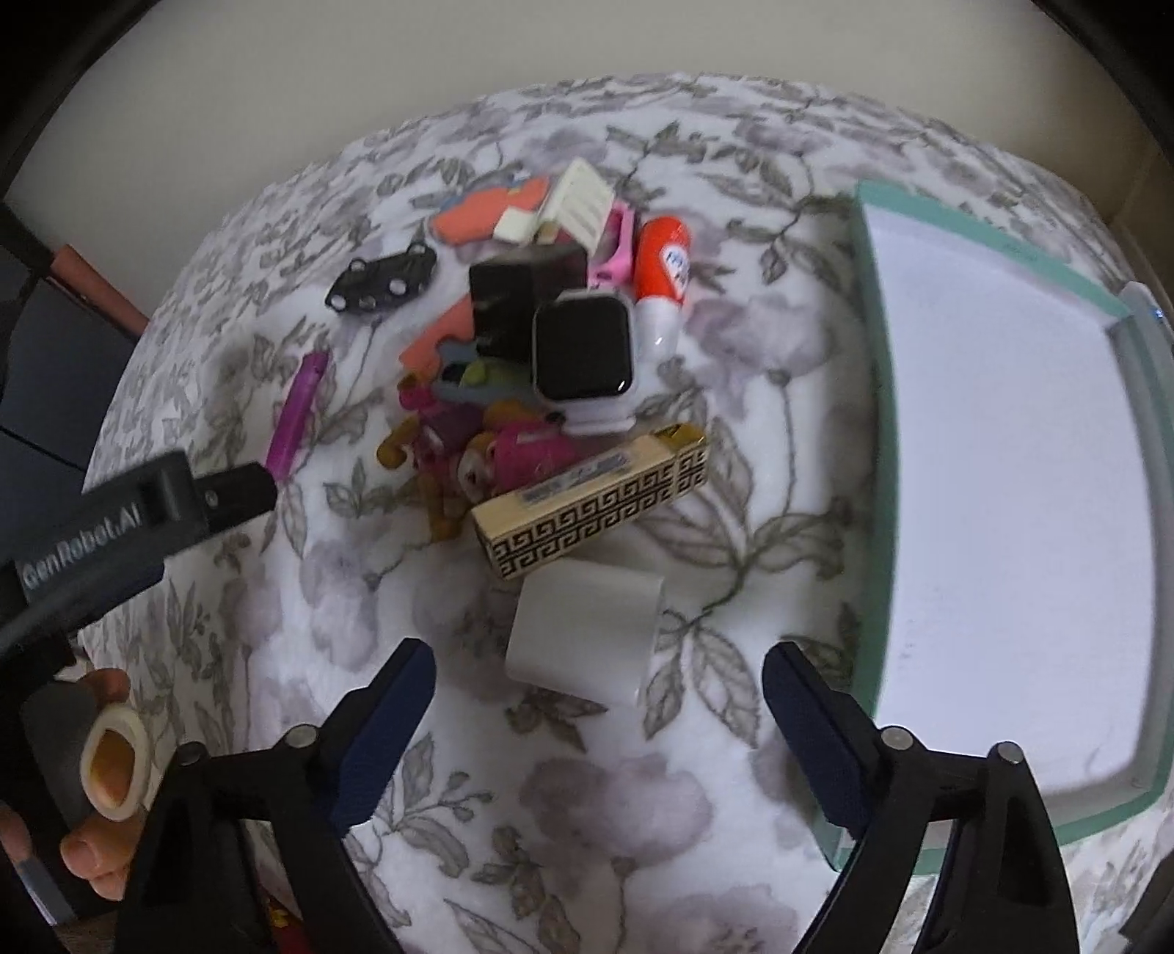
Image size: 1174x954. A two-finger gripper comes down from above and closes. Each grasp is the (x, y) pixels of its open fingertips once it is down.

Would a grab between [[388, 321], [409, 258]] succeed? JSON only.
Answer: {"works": true}

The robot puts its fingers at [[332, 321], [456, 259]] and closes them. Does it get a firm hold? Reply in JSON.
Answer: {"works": true}

